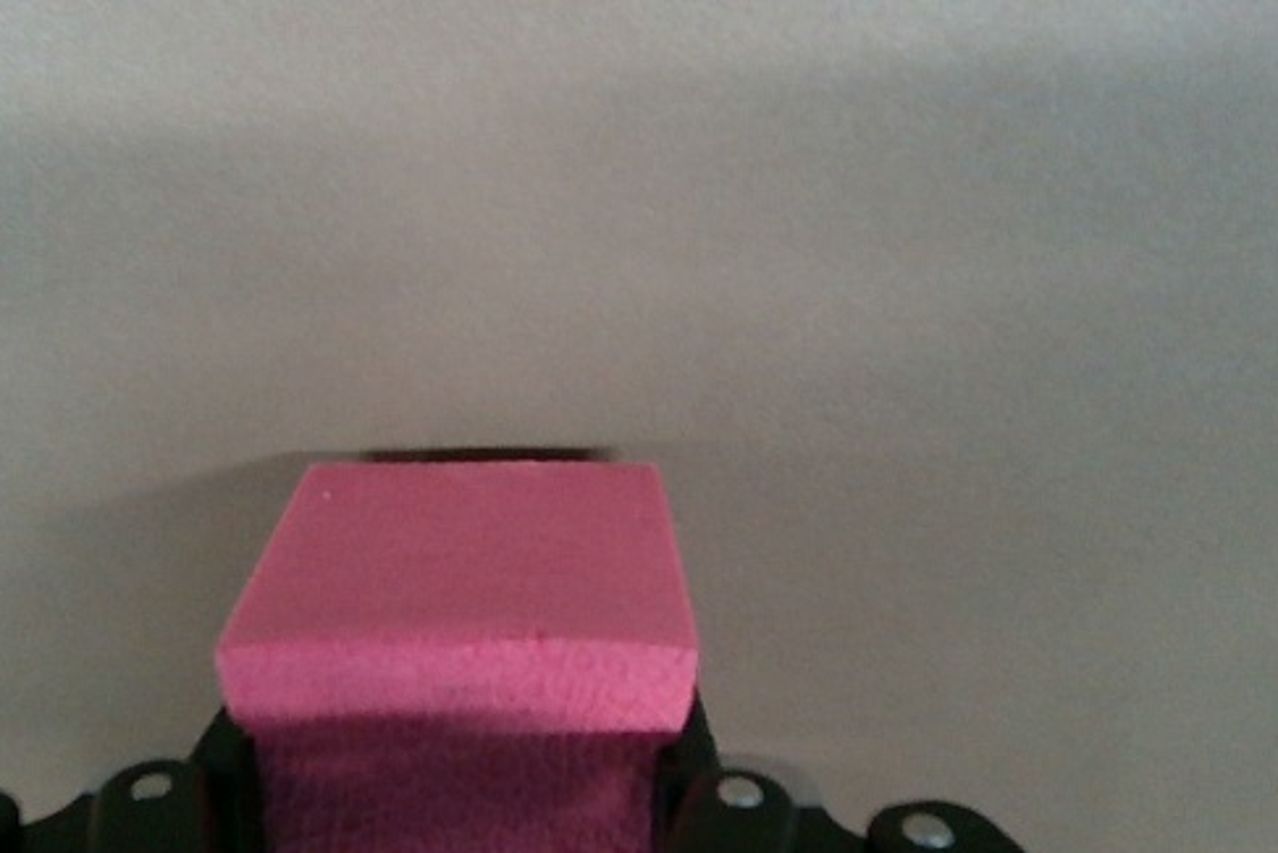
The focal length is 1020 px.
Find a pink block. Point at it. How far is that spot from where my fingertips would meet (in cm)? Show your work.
Where the fingertips would meet: pixel (471, 731), depth ≈ 16.4 cm
Pink block: pixel (460, 639), depth ≈ 12.9 cm
Ahead = object depth - fingertip depth = 12.9 - 16.4 = -3.5 cm
Right of the fingertips ≈ 0.1 cm
Down from the fingertips ≈ -2.5 cm
Total distance = √(ahead² + right² + down²) = √((-3.5)² + 0.1² + (-2.5)²) = 4.3 cm
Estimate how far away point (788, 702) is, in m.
0.207
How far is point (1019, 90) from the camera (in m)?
0.173
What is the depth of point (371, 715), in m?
0.130
